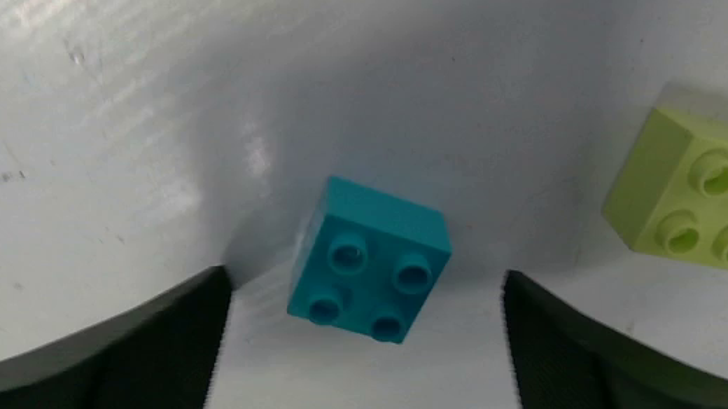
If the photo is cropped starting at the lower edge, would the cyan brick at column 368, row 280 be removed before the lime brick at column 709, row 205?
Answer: yes
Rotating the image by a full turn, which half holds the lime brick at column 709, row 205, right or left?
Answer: right
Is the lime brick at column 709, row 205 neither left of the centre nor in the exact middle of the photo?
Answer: yes
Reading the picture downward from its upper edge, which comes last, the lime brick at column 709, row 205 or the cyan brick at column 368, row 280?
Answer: the cyan brick
